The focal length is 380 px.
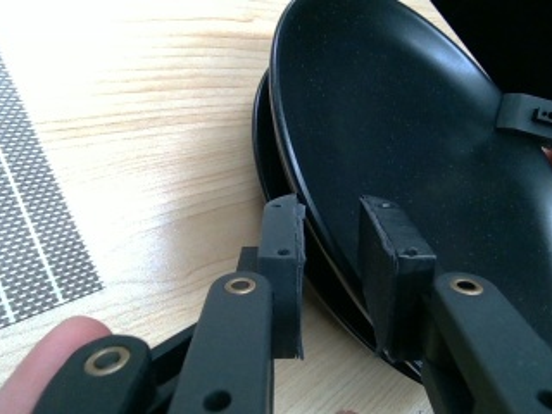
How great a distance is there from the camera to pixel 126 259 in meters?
0.137

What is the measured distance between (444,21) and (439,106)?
0.309m

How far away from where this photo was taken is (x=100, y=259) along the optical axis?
5.24 inches

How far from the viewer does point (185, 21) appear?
0.215 m

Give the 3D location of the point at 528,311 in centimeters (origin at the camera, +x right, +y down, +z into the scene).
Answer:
(13.0, 5.4, 18.5)

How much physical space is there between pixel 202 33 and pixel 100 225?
0.134 m

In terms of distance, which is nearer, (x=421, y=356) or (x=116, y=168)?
(x=421, y=356)

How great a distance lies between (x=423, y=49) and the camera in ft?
0.749

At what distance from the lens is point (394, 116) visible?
8.35 inches

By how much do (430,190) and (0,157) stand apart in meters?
0.195

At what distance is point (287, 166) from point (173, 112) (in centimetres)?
9.1

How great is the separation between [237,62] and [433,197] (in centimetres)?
13.7

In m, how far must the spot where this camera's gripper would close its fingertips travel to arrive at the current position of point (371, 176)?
0.081

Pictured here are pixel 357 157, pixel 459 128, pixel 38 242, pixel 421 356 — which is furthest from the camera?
pixel 459 128

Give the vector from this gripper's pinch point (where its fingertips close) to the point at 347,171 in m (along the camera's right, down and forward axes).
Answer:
(0.018, -0.024, 0.062)

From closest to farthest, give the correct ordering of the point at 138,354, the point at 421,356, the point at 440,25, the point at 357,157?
1. the point at 138,354
2. the point at 421,356
3. the point at 357,157
4. the point at 440,25

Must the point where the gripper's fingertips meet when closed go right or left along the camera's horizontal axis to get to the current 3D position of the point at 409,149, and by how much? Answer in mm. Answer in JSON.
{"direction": "right", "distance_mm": 60}

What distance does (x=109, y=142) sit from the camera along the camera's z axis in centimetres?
15.6

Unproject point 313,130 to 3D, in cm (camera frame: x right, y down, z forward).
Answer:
(1.7, -3.4, 16.8)

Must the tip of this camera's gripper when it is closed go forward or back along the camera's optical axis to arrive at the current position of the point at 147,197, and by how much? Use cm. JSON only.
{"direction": "forward", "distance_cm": 4.0}

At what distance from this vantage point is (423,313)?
2.87 inches

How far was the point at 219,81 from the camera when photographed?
0.206m

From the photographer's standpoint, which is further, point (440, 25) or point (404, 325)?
point (440, 25)

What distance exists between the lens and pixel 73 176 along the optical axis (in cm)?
14.2

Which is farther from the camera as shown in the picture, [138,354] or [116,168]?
[116,168]

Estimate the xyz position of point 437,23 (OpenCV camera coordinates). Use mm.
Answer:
(196, -223, 441)
